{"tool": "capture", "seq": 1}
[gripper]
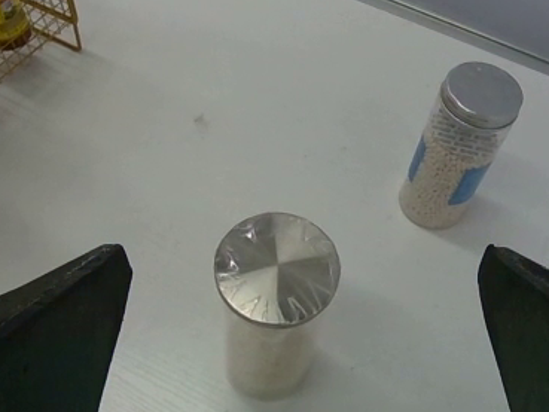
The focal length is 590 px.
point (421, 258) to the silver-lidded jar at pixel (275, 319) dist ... 230 millimetres
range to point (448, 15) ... 685 millimetres
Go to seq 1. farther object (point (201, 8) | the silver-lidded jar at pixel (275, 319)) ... Point (201, 8)
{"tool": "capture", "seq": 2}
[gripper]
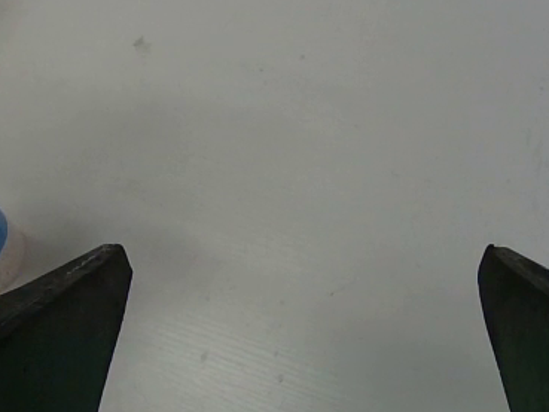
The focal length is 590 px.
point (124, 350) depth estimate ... 398 millimetres
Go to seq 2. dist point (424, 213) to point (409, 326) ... 88 millimetres
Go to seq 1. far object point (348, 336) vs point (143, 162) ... Point (143, 162)
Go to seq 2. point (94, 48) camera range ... 504 millimetres
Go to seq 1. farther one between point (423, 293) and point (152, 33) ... Point (152, 33)
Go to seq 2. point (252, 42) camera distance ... 508 millimetres
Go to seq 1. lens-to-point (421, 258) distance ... 497 millimetres
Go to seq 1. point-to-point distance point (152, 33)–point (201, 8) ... 67 millimetres
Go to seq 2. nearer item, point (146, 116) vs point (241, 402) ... Point (241, 402)
